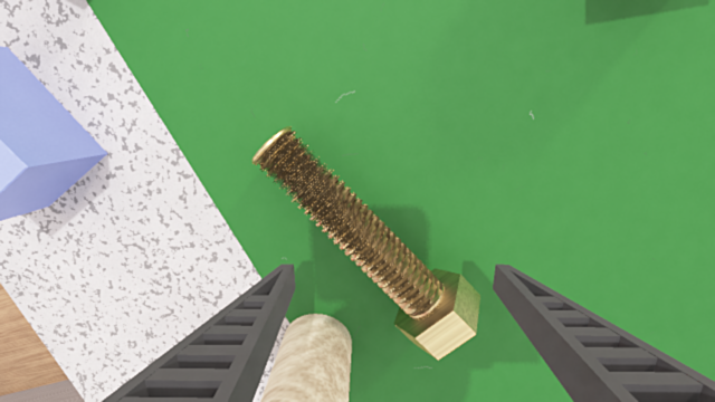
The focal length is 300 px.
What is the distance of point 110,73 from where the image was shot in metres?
0.120

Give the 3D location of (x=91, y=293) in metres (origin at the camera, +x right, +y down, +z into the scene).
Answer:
(-0.131, 0.045, 0.150)

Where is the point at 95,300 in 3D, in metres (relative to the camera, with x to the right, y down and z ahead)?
(-0.130, 0.050, 0.151)

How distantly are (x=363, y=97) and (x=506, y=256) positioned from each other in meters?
0.094

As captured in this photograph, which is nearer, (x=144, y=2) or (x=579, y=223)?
(x=144, y=2)

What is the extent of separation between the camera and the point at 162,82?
120mm

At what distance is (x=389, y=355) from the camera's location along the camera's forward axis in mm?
155

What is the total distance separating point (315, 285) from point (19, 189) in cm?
11.5

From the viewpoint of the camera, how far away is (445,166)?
0.127m

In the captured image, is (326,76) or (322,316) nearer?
(326,76)

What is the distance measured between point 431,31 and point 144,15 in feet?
0.351

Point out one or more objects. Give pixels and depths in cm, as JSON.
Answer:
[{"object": "cylinder", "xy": [312, 362], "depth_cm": 12.1}, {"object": "bolt", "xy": [356, 231], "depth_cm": 11.1}]

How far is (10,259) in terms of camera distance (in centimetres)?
14.5

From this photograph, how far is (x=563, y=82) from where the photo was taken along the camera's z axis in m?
0.116

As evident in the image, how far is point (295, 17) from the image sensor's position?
0.112 meters

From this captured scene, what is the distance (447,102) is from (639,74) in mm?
72

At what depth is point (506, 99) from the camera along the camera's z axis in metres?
0.119

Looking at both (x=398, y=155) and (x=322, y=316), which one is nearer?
(x=398, y=155)
